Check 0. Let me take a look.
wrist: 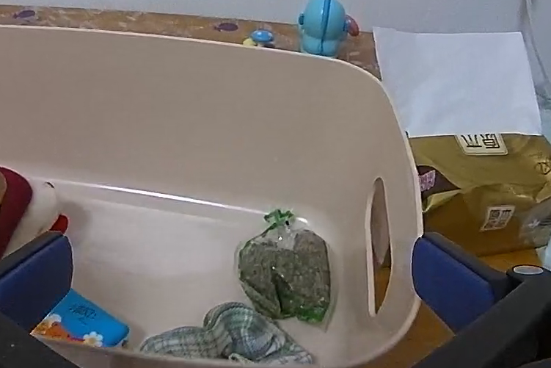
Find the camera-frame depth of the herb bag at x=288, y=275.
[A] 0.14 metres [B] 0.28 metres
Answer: [B]
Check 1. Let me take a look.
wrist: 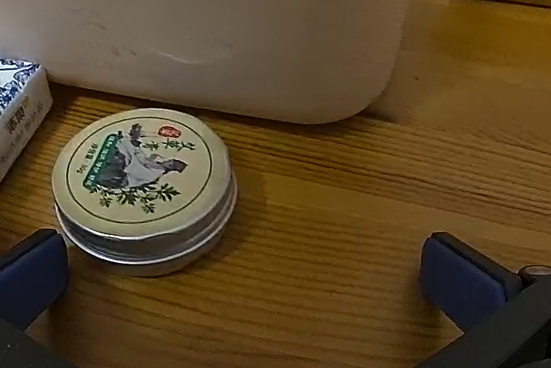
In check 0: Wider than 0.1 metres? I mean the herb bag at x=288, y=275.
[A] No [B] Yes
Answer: [A]
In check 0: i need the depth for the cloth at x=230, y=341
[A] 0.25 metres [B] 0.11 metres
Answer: [A]
